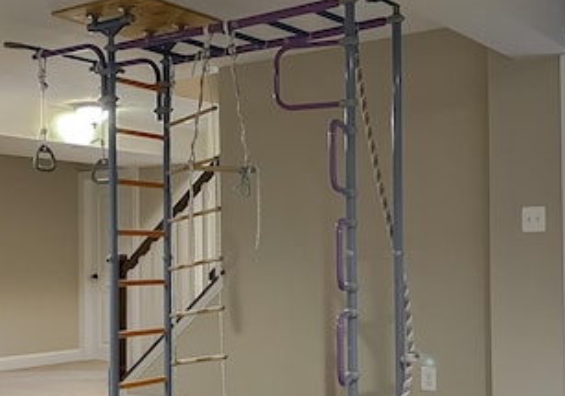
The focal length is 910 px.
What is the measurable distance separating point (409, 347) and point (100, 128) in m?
4.30

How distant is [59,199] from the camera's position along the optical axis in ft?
29.8

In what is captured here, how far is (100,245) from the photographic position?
922 centimetres

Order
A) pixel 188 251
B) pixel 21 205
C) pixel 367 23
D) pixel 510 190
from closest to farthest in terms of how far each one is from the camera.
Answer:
pixel 367 23
pixel 510 190
pixel 188 251
pixel 21 205

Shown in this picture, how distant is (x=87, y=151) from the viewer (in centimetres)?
784

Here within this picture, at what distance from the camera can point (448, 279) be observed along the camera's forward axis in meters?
4.85

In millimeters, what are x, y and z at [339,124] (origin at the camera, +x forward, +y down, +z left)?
(3766, -303, -234)

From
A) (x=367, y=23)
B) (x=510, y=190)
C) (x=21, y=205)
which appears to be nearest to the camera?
(x=367, y=23)

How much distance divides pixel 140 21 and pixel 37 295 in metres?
4.95

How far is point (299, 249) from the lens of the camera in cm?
535

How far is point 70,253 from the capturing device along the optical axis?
9.17 metres

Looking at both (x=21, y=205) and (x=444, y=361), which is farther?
(x=21, y=205)

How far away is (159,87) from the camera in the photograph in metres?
4.55

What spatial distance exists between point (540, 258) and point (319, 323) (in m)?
1.42

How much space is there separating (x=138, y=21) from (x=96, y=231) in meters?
5.05

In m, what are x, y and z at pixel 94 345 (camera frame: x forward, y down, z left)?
(9.20, 1.50, 1.92)

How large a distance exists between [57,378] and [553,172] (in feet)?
16.1

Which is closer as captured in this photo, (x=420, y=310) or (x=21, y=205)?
(x=420, y=310)

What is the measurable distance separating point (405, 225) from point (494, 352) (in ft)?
2.87

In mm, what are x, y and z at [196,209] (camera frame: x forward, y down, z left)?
(7058, 87, 675)

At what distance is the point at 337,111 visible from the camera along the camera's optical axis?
5.23 meters

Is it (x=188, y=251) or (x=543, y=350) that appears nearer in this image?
(x=543, y=350)

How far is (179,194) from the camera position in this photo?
27.1ft
